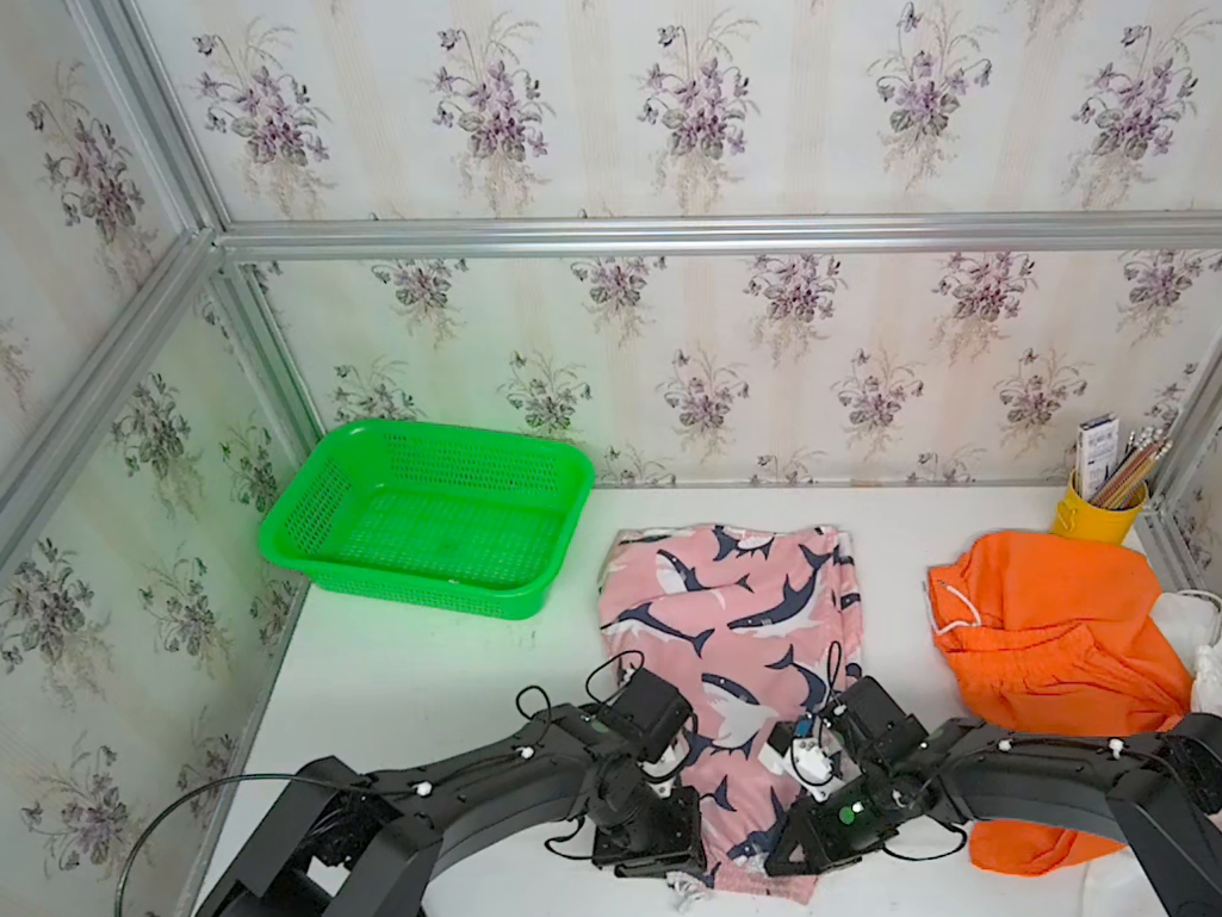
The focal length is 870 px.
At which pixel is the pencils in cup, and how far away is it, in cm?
(1112, 469), 109.0 cm
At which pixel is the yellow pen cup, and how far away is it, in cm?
(1074, 515), 108.3 cm
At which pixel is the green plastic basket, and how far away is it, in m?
(453, 519), 1.187 m
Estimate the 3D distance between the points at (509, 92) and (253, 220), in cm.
32.4
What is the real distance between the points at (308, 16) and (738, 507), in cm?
72.6
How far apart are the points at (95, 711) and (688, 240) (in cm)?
76.6
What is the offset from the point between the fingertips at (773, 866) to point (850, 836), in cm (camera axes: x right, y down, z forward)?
6.6, -5.5, -8.1
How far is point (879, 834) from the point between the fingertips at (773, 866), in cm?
13.8
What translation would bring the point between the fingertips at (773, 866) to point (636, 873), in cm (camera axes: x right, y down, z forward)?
-13.0, -2.0, -7.9
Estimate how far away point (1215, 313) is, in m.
1.06
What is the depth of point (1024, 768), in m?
0.60
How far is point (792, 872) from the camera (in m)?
0.84
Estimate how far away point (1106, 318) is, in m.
1.09
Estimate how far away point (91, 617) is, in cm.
80.2
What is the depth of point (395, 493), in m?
1.21
